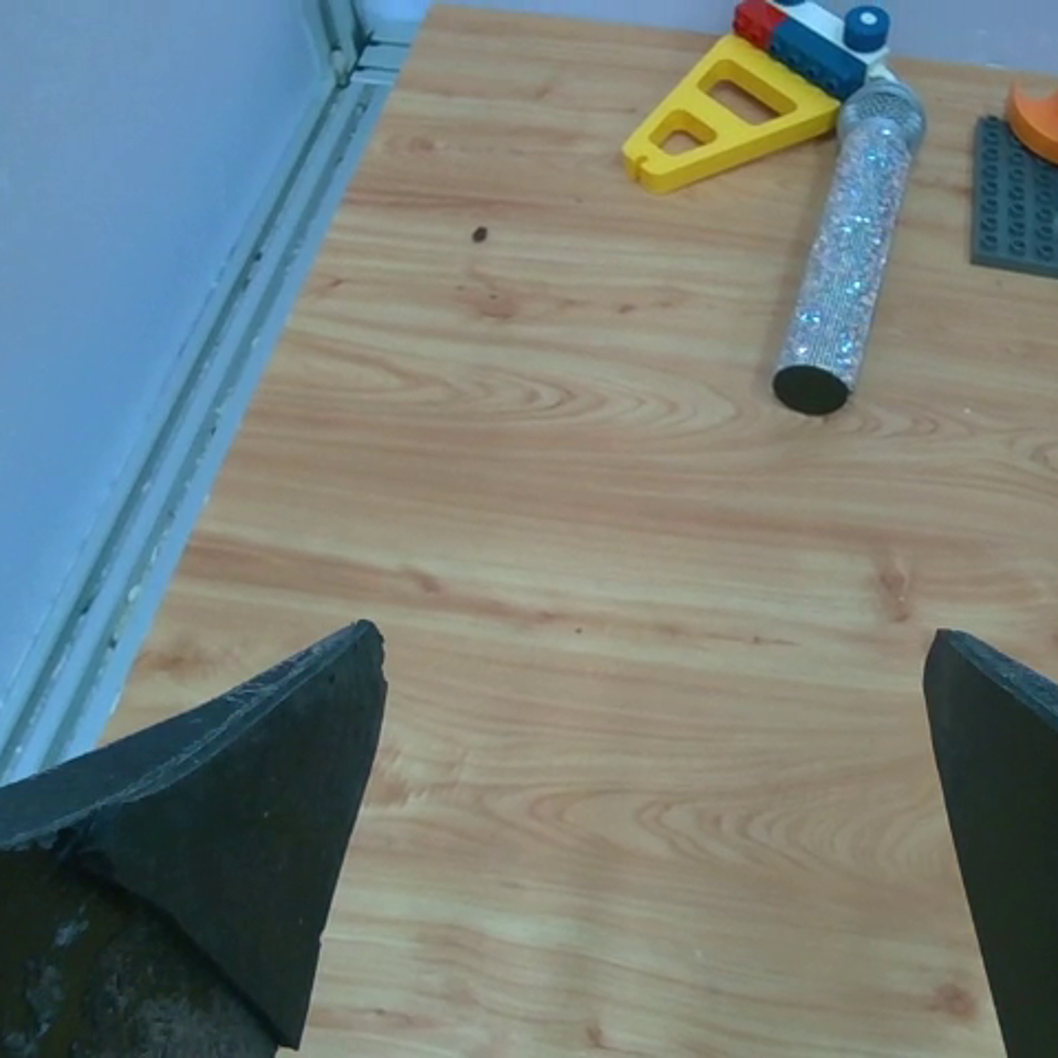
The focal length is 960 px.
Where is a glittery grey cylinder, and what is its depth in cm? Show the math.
Location: (882, 115)
Opposite edges: (817, 239), (888, 256)
Size in pixels = sqrt((888 - 817)^2 + (256 - 239)^2) = 73 px
Physical size: about 3.8 cm
Distance from the camera = focal length * physical size / size in pixels = 960 * 3.8 / 73 = 50.0 cm
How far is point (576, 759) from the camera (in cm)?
38.8
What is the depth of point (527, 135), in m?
0.59
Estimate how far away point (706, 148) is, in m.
0.56
